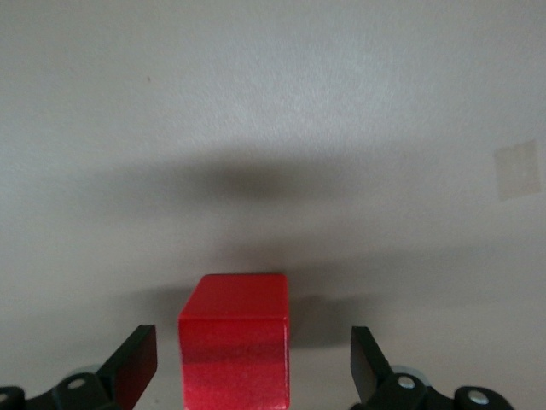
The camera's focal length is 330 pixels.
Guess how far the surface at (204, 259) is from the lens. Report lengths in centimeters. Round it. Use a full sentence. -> From the lens, the surface at (204, 259) is about 19 centimeters away.
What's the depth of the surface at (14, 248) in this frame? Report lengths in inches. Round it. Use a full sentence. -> Seen from the camera, the surface at (14, 248) lies at a depth of 7 inches.
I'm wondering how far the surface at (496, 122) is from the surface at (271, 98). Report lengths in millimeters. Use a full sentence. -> As the crow flies, the surface at (271, 98) to the surface at (496, 122) is 119 millimeters.
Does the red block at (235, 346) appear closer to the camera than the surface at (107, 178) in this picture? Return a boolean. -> True
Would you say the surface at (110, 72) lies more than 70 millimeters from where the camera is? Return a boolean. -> True
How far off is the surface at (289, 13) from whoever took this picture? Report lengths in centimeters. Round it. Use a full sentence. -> The surface at (289, 13) sits 16 centimeters from the camera.
